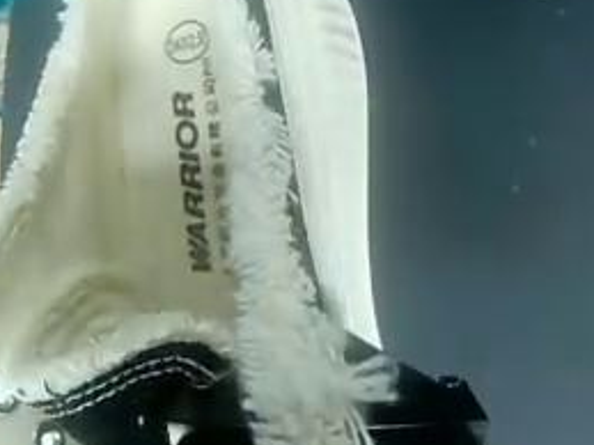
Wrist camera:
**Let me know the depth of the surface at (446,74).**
about 348 millimeters

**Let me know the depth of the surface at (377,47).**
about 359 millimeters

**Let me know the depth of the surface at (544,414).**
about 343 millimeters

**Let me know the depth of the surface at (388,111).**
about 361 millimeters

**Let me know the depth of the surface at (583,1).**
about 313 millimeters

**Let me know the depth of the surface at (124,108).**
about 121 millimeters

